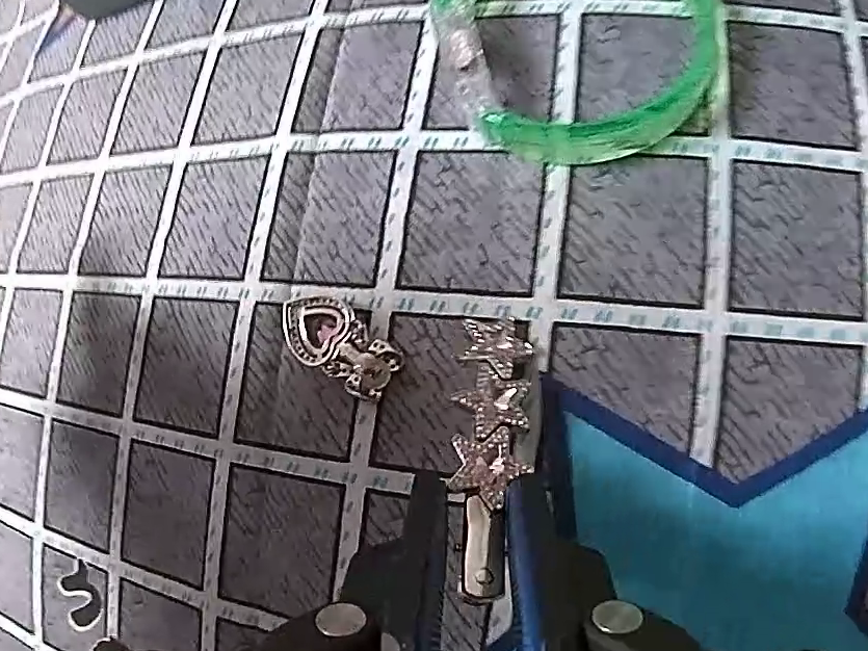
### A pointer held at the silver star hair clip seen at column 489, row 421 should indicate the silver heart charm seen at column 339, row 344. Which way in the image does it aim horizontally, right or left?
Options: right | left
left

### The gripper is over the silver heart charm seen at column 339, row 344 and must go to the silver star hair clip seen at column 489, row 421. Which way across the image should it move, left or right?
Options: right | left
right

